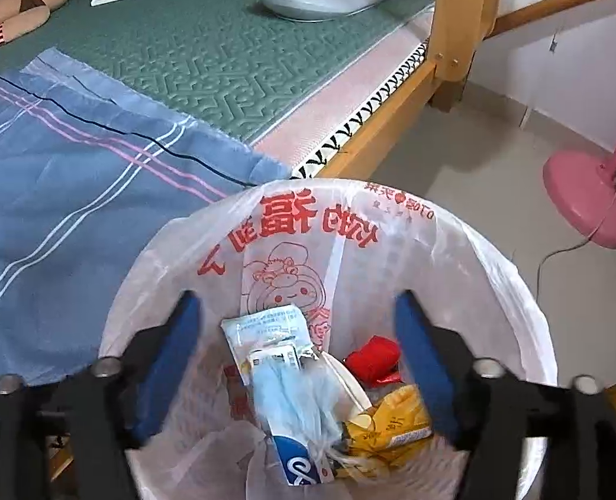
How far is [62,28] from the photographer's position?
0.650 metres

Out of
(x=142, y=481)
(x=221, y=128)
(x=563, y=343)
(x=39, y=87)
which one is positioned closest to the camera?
(x=142, y=481)

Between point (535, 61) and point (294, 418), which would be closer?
point (294, 418)

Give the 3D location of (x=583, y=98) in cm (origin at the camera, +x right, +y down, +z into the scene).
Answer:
(91.5, -45.8, 86.2)

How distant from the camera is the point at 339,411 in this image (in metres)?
0.305

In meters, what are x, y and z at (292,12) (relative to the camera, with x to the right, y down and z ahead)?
(-0.027, -0.446, 0.580)

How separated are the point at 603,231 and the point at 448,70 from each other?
2.136ft

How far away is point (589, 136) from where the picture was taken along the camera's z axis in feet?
3.063

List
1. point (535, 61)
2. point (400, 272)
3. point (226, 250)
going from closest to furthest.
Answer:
point (226, 250), point (400, 272), point (535, 61)

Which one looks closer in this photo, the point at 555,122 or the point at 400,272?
the point at 400,272

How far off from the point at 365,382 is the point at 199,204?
0.783 feet

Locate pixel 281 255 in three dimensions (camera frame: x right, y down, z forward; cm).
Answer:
(-2.2, 0.5, 30.6)

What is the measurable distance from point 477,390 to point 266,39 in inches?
24.81

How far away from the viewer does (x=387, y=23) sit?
62.3 centimetres

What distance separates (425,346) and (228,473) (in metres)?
0.221

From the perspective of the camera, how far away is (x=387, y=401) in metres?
0.312

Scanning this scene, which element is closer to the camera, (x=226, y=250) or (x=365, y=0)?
(x=226, y=250)

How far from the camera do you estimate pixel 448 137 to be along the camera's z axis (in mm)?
999

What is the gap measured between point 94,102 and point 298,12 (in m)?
0.408

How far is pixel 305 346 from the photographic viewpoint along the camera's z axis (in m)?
0.329

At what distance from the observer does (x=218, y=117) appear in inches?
16.08

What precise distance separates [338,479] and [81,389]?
0.284 m

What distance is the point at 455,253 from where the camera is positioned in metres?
0.270
